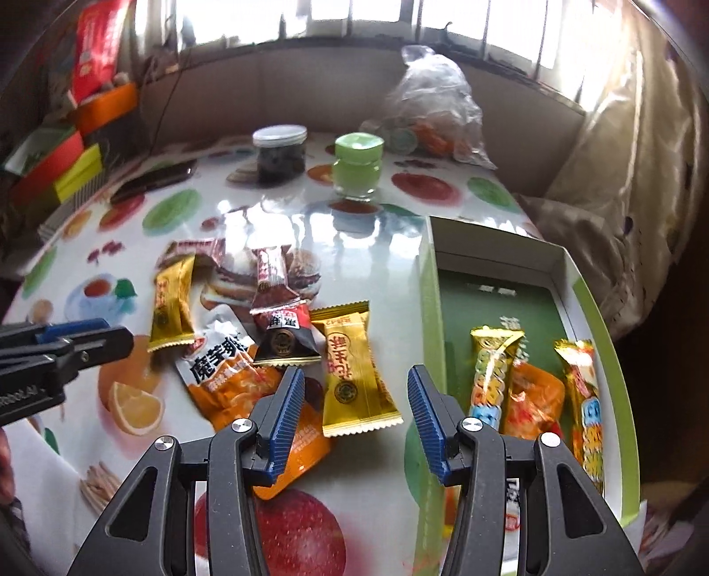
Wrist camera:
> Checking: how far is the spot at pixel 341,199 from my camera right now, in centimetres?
28.9cm
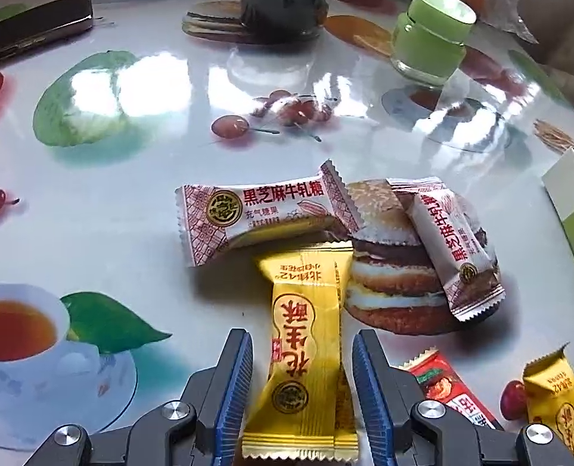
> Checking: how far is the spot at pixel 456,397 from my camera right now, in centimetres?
11.6cm
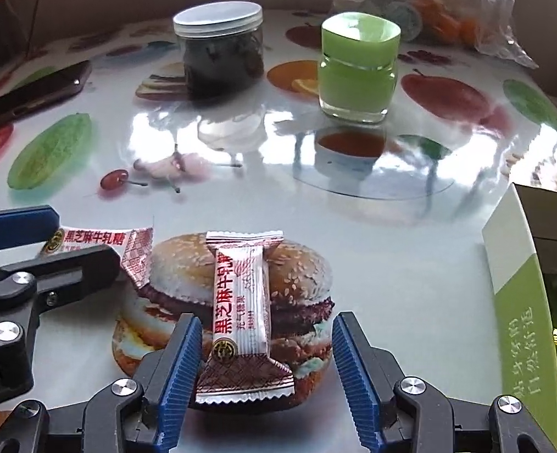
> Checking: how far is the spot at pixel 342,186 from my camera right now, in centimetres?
18.0cm
